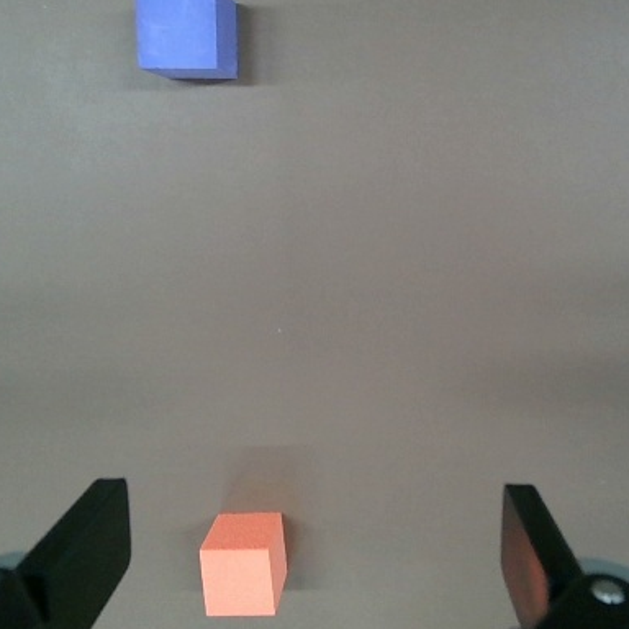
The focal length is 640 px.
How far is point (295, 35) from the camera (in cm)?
51.6
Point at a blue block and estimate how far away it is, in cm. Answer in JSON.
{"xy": [185, 20], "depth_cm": 45.9}
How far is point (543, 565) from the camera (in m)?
0.115
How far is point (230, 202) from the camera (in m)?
0.541
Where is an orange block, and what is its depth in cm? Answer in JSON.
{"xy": [244, 547], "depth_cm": 53.9}
